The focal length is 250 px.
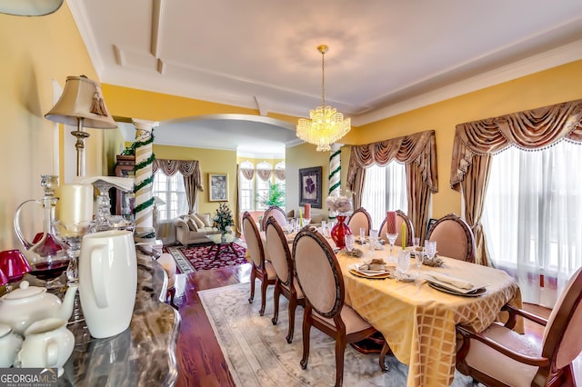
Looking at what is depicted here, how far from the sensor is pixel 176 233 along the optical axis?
21.4 feet

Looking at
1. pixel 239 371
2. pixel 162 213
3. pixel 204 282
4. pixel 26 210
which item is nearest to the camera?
pixel 26 210

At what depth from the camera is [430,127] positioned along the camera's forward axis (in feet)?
12.5

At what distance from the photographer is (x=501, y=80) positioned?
3.06 meters

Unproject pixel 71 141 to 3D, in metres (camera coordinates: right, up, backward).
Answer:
(-1.81, 0.43, -2.07)

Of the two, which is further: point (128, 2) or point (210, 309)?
point (210, 309)

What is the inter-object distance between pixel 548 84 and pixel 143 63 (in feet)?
14.9

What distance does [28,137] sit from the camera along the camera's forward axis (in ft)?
4.25

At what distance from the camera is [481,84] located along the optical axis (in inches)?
127

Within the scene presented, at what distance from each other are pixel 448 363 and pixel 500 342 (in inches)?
15.5

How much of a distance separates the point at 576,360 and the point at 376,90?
3.53 metres

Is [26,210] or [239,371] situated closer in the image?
[26,210]

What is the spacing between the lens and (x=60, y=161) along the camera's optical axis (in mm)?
1852

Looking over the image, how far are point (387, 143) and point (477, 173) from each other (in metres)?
1.50

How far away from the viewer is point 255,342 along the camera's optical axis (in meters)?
2.23

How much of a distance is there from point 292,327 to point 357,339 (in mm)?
708

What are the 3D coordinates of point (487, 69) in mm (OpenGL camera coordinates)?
(2405, 1516, -3074)

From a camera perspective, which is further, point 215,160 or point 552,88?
point 215,160

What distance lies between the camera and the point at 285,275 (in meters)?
2.27

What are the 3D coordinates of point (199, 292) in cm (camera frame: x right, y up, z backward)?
(-122, -133, -337)

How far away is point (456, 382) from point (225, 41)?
3474 millimetres

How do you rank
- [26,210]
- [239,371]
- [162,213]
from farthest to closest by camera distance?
[162,213] > [239,371] > [26,210]

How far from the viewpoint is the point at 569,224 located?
2.65 m
